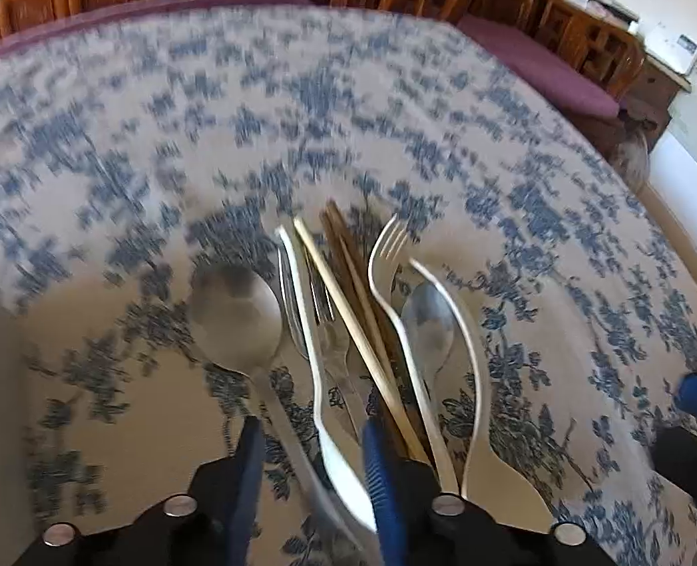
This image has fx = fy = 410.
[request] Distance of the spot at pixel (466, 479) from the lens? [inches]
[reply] 6.2 inches
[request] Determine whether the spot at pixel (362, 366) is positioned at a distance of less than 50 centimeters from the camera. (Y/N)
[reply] Y
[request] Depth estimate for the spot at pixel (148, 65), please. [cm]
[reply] 33.8 centimeters
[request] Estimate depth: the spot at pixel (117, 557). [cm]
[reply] 5.6 centimeters
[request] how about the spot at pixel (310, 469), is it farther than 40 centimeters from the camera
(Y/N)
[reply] N
